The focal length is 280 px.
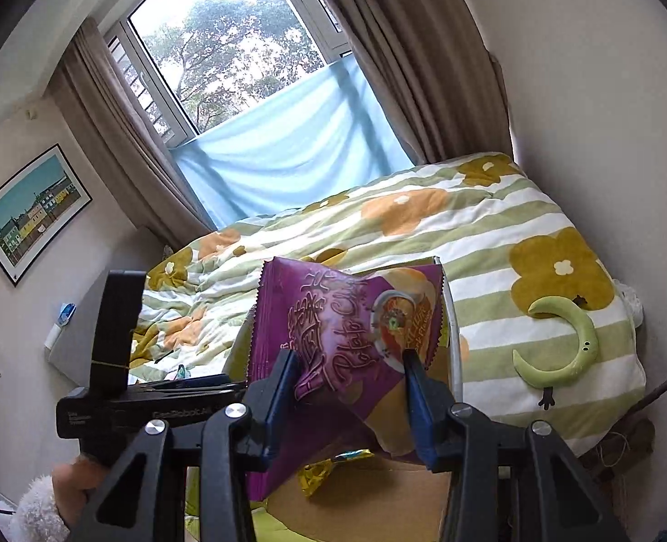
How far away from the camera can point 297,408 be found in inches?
3.95

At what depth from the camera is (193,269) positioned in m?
1.266

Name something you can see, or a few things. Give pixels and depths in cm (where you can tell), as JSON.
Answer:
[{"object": "box floor", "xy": [372, 508], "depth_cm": 20.7}, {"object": "yellow packet", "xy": [317, 475], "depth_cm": 24.4}, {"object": "green moon-shaped plush", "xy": [587, 334]}, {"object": "purple potato chip bag", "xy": [341, 336], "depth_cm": 10.0}]

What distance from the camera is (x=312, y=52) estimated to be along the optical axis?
1.052 meters

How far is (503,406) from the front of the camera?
370 millimetres

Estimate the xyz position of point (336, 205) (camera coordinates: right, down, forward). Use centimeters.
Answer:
(0.9, -26.8, 112.1)

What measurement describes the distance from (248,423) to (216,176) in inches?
66.73

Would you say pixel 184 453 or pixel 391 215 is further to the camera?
pixel 391 215

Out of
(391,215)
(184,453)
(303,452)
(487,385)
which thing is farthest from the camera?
(391,215)

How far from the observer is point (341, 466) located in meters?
0.259

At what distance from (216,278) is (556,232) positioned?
48.02 inches

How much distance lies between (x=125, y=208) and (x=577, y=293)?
2.147m

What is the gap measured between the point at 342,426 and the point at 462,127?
133.7cm

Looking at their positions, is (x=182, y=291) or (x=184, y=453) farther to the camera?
(x=182, y=291)

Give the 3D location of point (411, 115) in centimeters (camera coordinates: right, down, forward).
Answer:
(32.4, -66.9, 102.5)

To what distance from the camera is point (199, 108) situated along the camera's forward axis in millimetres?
1245

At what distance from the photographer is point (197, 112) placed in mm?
1260

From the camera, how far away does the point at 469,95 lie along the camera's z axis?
923 mm
